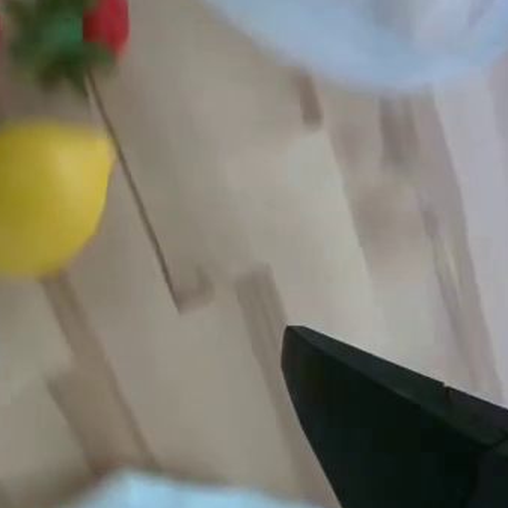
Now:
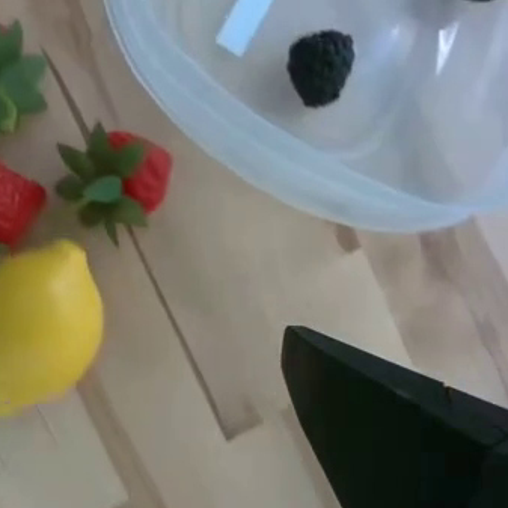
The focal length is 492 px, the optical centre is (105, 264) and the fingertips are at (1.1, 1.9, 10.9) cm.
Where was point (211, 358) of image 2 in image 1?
[169, 226]
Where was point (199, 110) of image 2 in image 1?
out of view
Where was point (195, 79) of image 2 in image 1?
out of view
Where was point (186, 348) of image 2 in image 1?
[143, 214]
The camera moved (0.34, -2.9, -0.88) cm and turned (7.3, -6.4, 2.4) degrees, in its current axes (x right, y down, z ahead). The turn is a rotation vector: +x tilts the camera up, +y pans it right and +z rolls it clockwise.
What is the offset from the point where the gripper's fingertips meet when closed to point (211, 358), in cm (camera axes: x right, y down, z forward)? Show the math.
Same point in image 1: (169, 226)
Lens distortion: small
Corrected for the turn = (169, 226) rotated by (-7.3, 6.4, -2.4) degrees = (225, 285)
Shift in y = 285 - 358 = -73 px
Pixels from centre = 285 - 264 = 21 px
Depth = (focal length * move down - pixels from centre * move ahead) / shift = (492 * (-2.9) - 21 * (-0.88)) / (-73) = (-1426.8 - (-18.48)) / (-73) = -1408.32 / (-73) = 19.3 cm
Right of the camera = (x - centre x) * depth / focal length = (211 - 105) * 19.3 / 492 = 4.2 cm
Down from the camera = (y - centre y) * depth / focal length = (358 - 264) * 19.3 / 492 = 3.7 cm
Offset = (right, down, depth) - fingertips = (4.2, 3.7, 19.3) - (1.1, 1.9, 10.9) = (3.1, 1.8, 8.4) cm
Would closing now pinch that exact spot? no
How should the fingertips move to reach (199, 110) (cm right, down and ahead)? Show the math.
Same point in image 1: out of view, so can't triangulate
Depth ~ 14.9 cm
Right of the camera = (x - centre x) * depth / focal length = (199 - 105) * 14.9 / 492 = 2.8 cm
Down from the camera = (y - centre y) * depth / focal length = (110 - 264) * 14.9 / 492 = -4.7 cm
Offset = (right, down, depth) - fingertips = (2.8, -4.7, 14.9) - (1.1, 1.9, 10.9) = (1.7, -6.6, 4.0) cm
Would closing now pinch that exact spot? no
